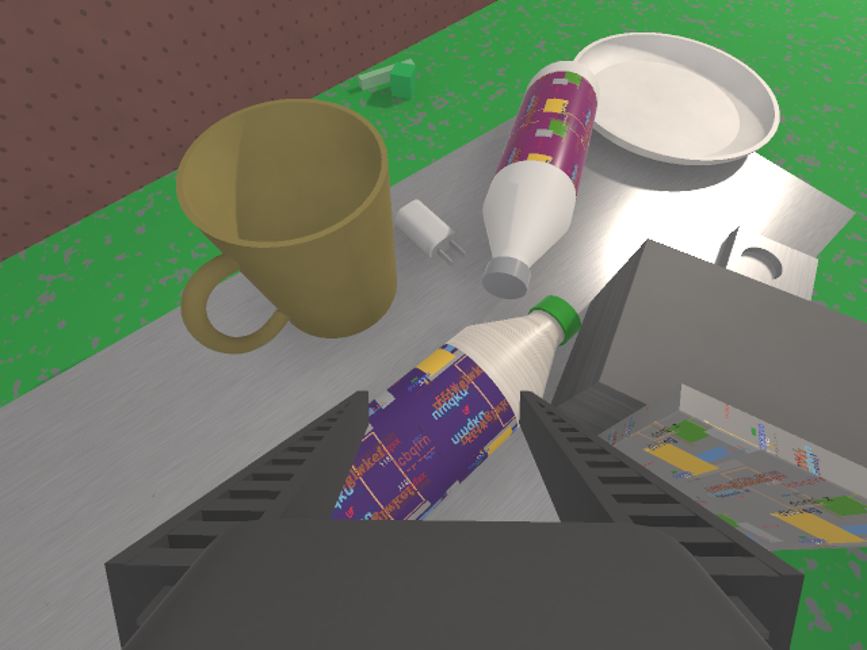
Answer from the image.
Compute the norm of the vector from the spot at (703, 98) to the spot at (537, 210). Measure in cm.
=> 30.2
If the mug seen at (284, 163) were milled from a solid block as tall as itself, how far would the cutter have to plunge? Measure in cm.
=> 10.6
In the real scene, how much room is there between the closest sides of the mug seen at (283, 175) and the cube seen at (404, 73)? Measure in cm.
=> 18.4
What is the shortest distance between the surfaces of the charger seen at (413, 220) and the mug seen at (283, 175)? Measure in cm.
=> 2.1
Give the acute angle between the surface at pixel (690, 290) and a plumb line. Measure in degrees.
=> 90
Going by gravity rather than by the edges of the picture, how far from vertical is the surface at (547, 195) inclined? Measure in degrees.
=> 61
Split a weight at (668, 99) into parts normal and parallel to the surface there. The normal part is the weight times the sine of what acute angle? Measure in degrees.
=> 90
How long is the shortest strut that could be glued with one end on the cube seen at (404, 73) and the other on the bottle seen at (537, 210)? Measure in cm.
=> 11.4
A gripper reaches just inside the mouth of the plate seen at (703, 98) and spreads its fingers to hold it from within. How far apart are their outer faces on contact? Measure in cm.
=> 19.1
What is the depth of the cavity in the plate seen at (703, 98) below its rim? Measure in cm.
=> 1.6
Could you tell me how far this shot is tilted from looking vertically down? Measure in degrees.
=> 25
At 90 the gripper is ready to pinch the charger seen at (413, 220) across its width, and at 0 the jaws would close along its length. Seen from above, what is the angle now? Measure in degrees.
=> 48
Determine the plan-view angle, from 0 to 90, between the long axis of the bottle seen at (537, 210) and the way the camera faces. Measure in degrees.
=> 17
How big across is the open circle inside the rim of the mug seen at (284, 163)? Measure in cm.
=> 9.2
